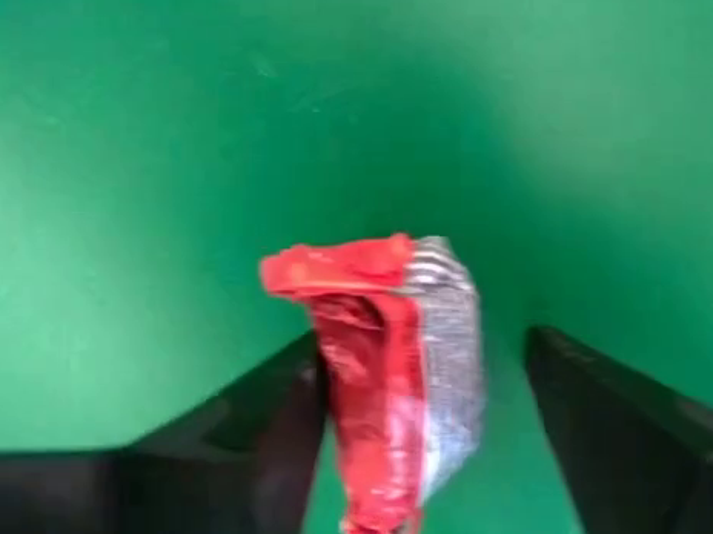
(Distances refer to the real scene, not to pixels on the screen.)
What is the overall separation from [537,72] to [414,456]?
2.72 inches

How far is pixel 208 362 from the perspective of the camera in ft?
0.361

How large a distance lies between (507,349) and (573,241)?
1.01 inches

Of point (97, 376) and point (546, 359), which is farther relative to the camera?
point (97, 376)

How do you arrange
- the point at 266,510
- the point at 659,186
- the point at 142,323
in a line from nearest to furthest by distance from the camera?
the point at 266,510
the point at 659,186
the point at 142,323

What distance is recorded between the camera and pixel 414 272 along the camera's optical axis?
0.080 metres

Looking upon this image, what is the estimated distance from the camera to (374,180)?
93 millimetres

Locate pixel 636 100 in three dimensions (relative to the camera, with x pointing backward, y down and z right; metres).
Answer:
(-0.082, -0.029, 0.048)

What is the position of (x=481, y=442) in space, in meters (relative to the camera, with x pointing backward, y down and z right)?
(-0.109, 0.039, 0.028)

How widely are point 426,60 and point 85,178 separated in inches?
2.71

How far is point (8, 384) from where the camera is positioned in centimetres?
11.9

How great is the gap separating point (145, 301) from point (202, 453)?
58 mm

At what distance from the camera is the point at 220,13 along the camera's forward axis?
8.7 cm

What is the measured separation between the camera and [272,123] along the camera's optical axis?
0.303ft

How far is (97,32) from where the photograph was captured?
0.091 metres

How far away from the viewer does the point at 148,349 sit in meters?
0.111

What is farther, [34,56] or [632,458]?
[34,56]
